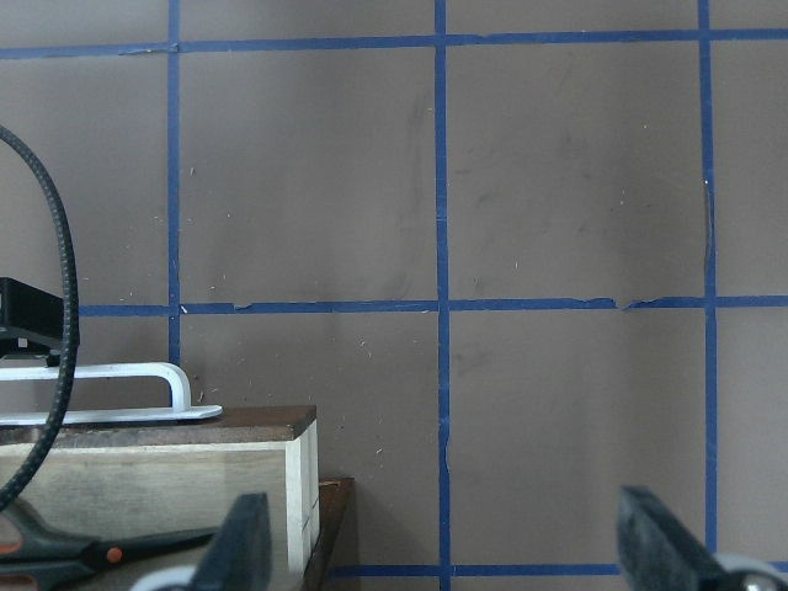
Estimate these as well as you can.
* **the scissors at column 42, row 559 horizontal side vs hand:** Left.
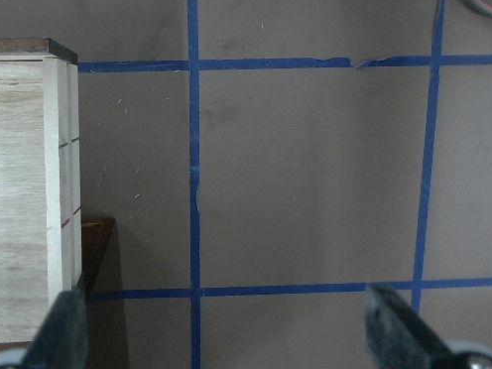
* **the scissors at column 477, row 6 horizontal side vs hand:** Right.
